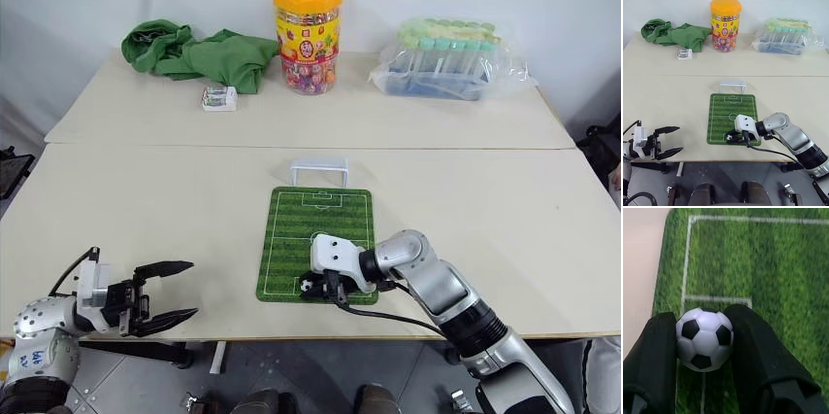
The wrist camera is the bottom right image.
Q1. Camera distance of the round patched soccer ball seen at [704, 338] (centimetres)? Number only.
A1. 8

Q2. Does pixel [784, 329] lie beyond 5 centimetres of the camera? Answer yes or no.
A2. Yes.

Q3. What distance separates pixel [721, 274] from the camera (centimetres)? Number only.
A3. 12

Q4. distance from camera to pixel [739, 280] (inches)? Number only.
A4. 5

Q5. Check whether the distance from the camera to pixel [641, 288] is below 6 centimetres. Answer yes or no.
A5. No.

